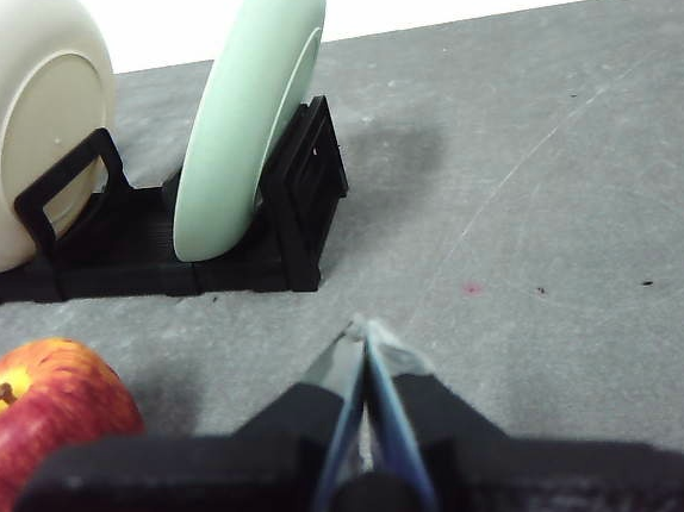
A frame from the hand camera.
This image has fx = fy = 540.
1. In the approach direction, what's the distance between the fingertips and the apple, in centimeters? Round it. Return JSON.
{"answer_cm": 6}
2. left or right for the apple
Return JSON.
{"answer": "left"}
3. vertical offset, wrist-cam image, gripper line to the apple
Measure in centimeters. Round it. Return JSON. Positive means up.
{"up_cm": -6}
